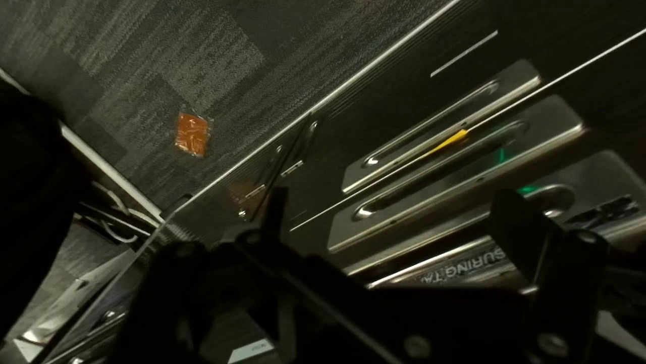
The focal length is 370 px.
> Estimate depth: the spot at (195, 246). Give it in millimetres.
approx. 109 millimeters
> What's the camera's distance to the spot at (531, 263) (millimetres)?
approx. 131 millimeters
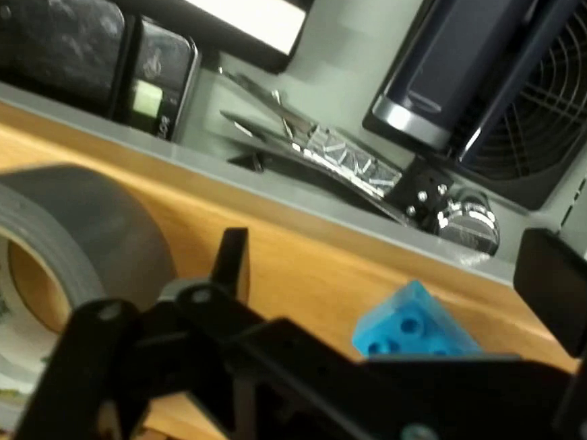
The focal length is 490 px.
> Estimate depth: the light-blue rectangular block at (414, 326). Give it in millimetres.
approx. 193 millimeters
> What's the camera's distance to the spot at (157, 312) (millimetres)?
approx. 117 millimeters
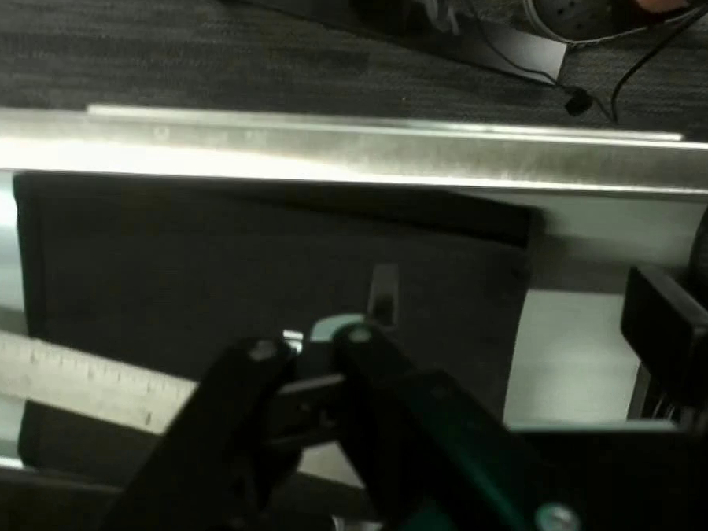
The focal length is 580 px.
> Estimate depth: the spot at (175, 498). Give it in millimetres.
approx. 81 millimeters
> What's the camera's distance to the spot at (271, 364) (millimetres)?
approx. 111 millimeters
